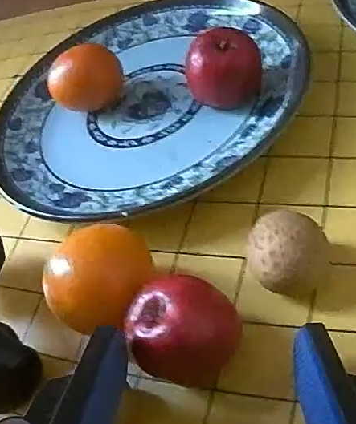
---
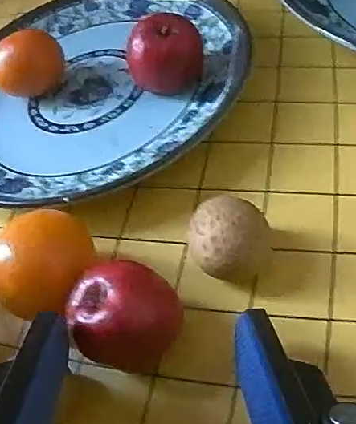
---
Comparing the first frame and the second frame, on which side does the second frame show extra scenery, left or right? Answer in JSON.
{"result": "right"}
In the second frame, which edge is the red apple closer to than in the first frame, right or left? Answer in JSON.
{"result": "left"}
